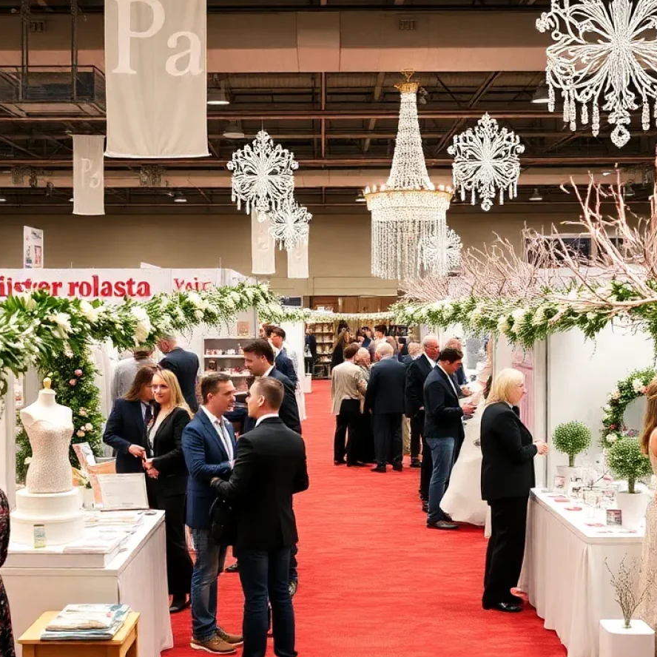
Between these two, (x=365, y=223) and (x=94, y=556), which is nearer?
(x=94, y=556)

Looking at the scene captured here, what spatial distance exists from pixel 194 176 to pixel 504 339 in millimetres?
14636

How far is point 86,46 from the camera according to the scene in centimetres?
1027

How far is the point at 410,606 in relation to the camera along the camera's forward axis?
6.35 metres

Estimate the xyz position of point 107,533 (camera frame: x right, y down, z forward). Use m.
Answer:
(-1.06, 0.99, 4.76)

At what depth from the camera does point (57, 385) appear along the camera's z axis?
7062mm

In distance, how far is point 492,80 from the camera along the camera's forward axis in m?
14.4

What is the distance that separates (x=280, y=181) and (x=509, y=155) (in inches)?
141

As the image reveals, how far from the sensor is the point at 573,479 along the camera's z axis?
6080 millimetres

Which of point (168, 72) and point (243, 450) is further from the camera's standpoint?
point (168, 72)

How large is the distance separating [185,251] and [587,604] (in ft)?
78.1

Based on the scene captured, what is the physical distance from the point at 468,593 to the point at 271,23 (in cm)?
630

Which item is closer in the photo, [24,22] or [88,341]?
[88,341]

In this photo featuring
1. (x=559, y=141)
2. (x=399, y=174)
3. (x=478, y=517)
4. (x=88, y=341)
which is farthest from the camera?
(x=559, y=141)

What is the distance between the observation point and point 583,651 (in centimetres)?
511

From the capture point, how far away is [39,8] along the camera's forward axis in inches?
422

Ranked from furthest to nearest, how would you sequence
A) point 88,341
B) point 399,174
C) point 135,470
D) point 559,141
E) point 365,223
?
point 365,223, point 559,141, point 399,174, point 135,470, point 88,341

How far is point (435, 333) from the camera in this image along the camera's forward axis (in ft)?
51.5

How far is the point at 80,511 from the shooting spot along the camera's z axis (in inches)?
181

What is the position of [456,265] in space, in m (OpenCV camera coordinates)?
(2.49, -1.23, 19.50)

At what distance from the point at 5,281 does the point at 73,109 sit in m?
3.95

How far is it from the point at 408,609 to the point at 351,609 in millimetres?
359

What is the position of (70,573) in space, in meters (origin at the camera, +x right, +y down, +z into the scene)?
(-1.13, 1.08, 4.36)
